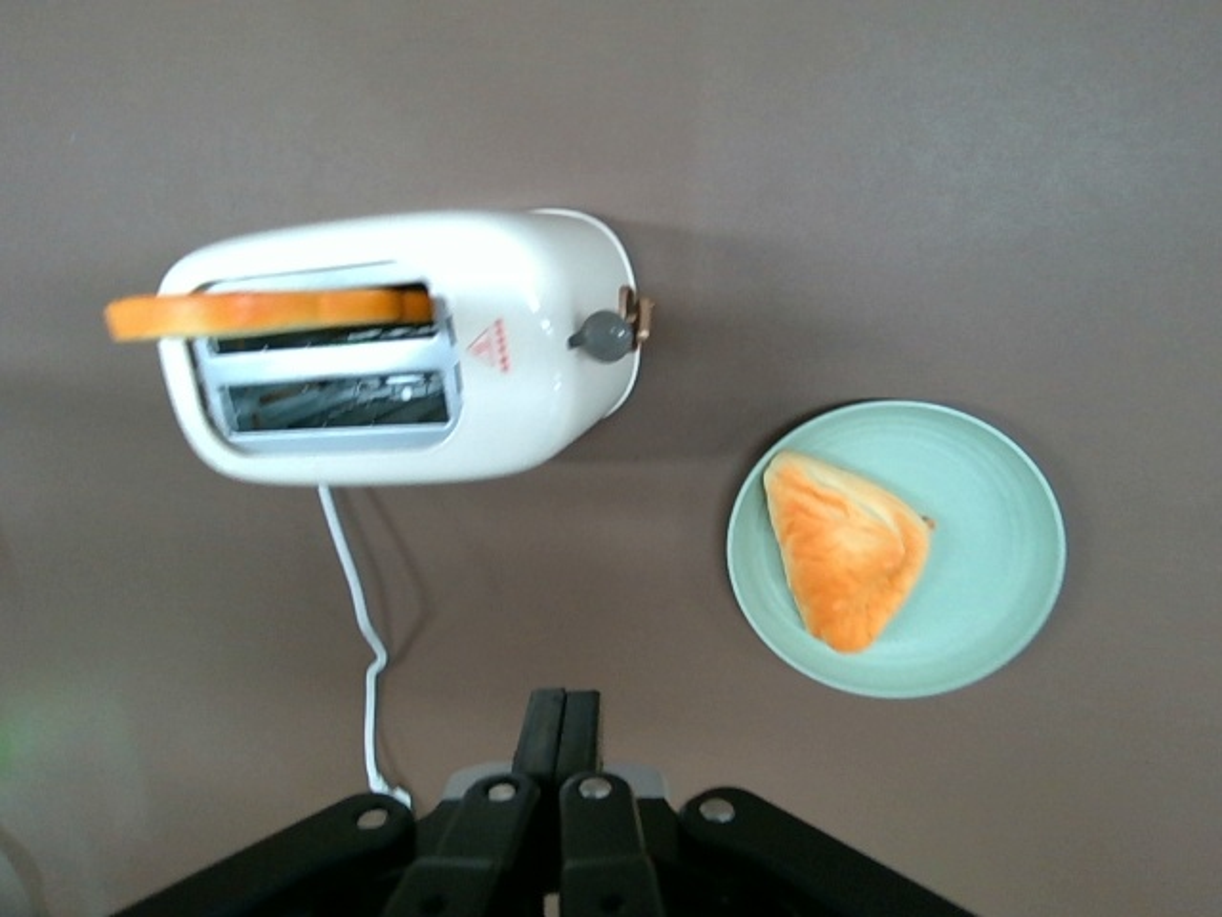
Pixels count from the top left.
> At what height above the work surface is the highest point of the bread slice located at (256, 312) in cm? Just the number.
23
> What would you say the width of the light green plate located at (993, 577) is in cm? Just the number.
20
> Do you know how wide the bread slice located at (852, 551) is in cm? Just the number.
10
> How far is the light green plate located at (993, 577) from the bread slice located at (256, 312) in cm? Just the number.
44
